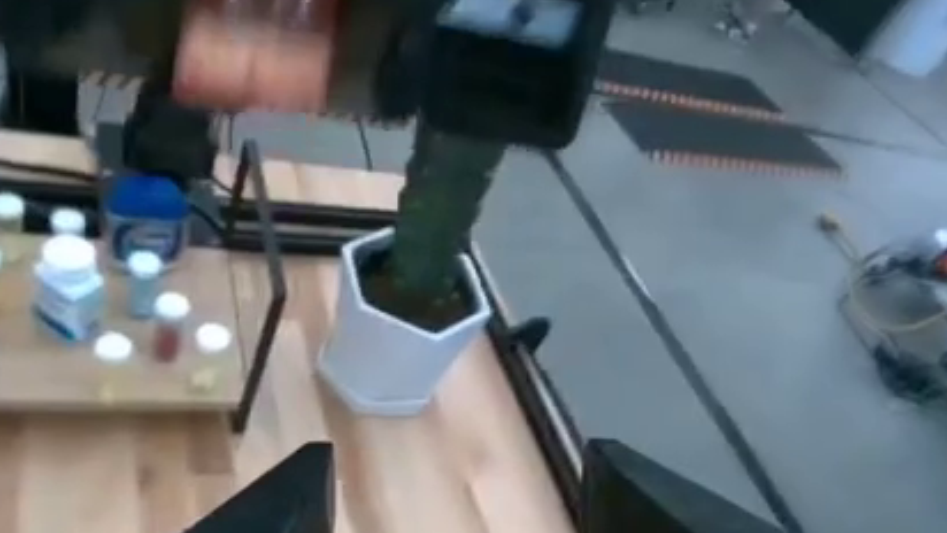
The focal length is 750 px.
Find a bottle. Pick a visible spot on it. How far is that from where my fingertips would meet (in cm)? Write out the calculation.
Where the fingertips would meet: pixel (461, 475), depth ≈ 10.9 cm
Bottle: pixel (70, 281), depth ≈ 58.5 cm
Forward = object depth - fingertip depth = 58.5 - 10.9 = 47.6 cm
Right of the fingertips ≈ -26.2 cm
Down from the fingertips ≈ -7.1 cm
Total distance = √(forward² + right² + down²) = √(47.6² + (-26.2)² + (-7.1)²) = 54.8 cm
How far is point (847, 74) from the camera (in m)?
5.206
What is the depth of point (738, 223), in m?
3.244
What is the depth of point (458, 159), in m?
0.555
